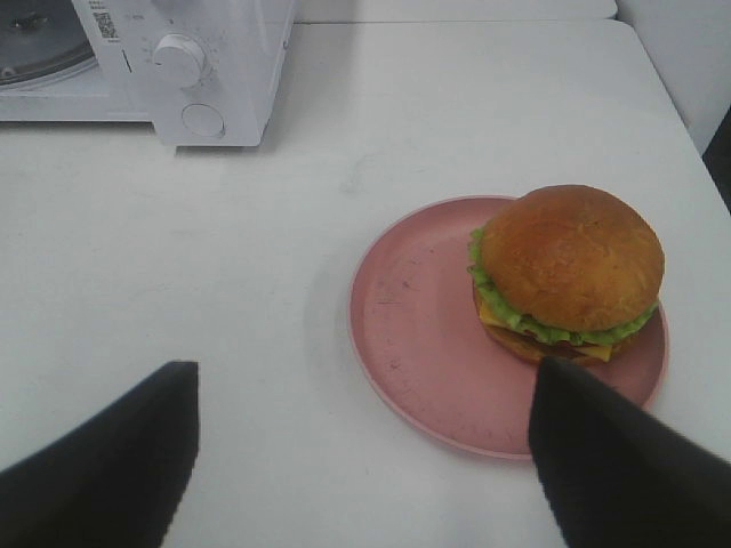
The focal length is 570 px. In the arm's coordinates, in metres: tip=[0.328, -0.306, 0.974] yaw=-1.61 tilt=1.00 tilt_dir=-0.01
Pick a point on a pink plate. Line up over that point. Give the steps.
Pink plate: at (423, 341)
Going straight down, the gripper lands: below the image
Gap right in the image: about 0.038 m
Gap up in the image: about 0.138 m
Image right, in the arm's axes = (cos(yaw), sin(yaw)) = (cos(-1.61), sin(-1.61)) = (-0.039, -0.999)
Image up, in the arm's axes = (-sin(yaw), cos(yaw)) = (0.999, -0.039)
Move = gap right * image right + gap up * image up = 0.038 * (-0.039, -0.999) + 0.138 * (0.999, -0.039) = (0.136, -0.043) m
Goal = tip + move = (0.328, -0.306) + (0.136, -0.043) = (0.464, -0.349) m
Distance to move = sqrt(0.136^2 + (-0.043)^2) = 0.143 m
Lined up before moving (within 0.02 m)? 0.143 >= 0.02, so no
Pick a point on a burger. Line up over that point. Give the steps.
Burger: at (569, 272)
Going straight down, the gripper lands: below the image
Gap right in the image: about 0.114 m
Gap up in the image: about 0.134 m
Image right, in the arm's axes = (cos(yaw), sin(yaw)) = (cos(-1.61), sin(-1.61)) = (-0.039, -0.999)
Image up, in the arm's axes = (-sin(yaw), cos(yaw)) = (0.999, -0.039)
Move = gap right * image right + gap up * image up = 0.114 * (-0.039, -0.999) + 0.134 * (0.999, -0.039) = (0.129, -0.119) m
Goal = tip + move = (0.328, -0.306) + (0.129, -0.119) = (0.457, -0.425) m
Distance to move = sqrt(0.129^2 + (-0.119)^2) = 0.176 m
Lined up before moving (within 0.02 m)? 0.176 >= 0.02, so no
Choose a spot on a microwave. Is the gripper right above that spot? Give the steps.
Microwave: at (173, 67)
Going straight down, the gripper lands: below the image
Gap right in the image: about -0.147 m
Gap up in the image: about 0.331 m
Image right, in the arm's axes = (cos(yaw), sin(yaw)) = (cos(-1.61), sin(-1.61)) = (-0.039, -0.999)
Image up, in the arm's axes = (-sin(yaw), cos(yaw)) = (0.999, -0.039)
Move = gap right * image right + gap up * image up = -0.147 * (-0.039, -0.999) + 0.331 * (0.999, -0.039) = (0.336, 0.134) m
Goal = tip + move = (0.328, -0.306) + (0.336, 0.134) = (0.664, -0.172) m
Distance to move = sqrt(0.336^2 + 0.134^2) = 0.362 m
Lined up (within 0.02 m)? 0.362 >= 0.02, so no
